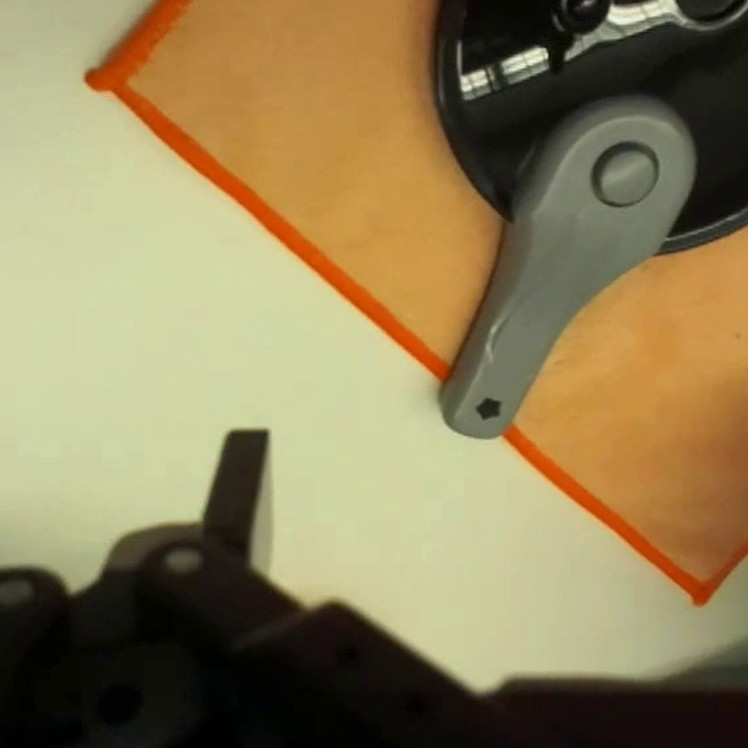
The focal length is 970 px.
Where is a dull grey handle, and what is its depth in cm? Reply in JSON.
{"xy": [605, 185], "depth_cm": 25.4}
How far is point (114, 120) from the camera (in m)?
0.259
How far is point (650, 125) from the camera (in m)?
0.250
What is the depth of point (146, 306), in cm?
28.8
